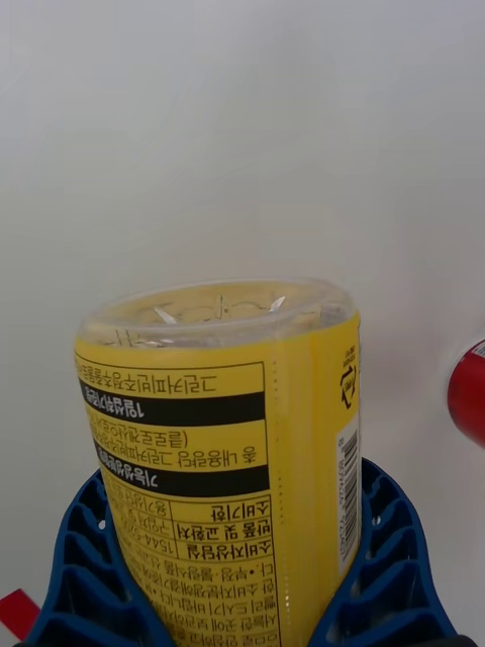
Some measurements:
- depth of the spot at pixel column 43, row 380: 6 in.
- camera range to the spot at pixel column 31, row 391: 7 in.
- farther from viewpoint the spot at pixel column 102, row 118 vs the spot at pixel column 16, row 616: The spot at pixel column 16, row 616.
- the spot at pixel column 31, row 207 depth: 6 in.
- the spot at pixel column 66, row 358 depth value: 6 in.
